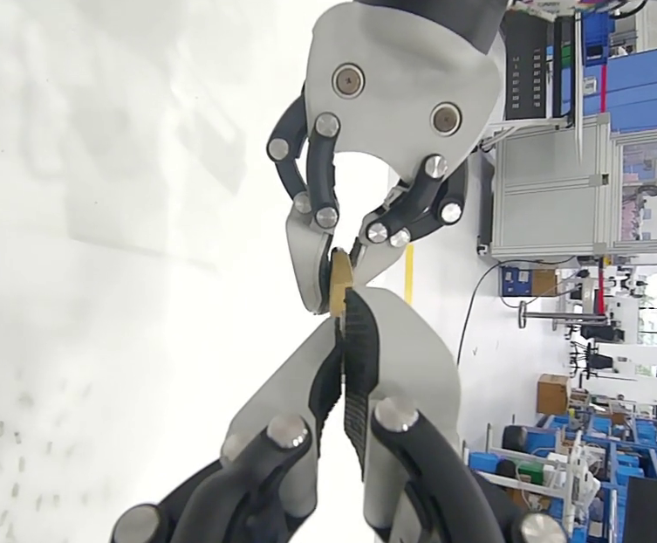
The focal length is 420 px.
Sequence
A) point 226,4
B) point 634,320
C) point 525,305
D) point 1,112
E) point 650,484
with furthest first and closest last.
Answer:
1. point 634,320
2. point 525,305
3. point 650,484
4. point 226,4
5. point 1,112

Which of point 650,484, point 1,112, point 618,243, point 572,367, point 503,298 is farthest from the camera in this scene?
point 572,367

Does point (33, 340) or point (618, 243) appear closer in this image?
point (33, 340)

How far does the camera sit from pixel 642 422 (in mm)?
5403

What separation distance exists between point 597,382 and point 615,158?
162.36 inches

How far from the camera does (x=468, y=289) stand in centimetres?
324.3

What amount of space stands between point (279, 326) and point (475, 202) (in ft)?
10.877

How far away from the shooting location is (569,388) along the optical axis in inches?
216.88

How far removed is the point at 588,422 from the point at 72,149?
6696 millimetres

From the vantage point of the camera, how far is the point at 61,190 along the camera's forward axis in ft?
0.802

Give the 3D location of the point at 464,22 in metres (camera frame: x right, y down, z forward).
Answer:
(0.050, -0.090, 0.159)

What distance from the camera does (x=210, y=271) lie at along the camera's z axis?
327 mm

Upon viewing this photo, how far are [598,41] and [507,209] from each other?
122.1 cm

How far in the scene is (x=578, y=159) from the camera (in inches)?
123.67

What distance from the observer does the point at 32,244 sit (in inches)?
9.04

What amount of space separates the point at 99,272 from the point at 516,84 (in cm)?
343.3

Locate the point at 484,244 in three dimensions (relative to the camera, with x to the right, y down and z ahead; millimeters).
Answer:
(1328, -215, 3579)

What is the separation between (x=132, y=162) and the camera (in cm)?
28.1

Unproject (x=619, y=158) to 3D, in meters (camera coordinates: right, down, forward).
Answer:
(2.092, -0.806, 3.056)

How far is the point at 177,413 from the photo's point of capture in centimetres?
29.6

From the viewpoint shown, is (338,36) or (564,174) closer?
(338,36)

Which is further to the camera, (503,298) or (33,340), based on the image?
(503,298)

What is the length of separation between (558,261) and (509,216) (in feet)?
1.802
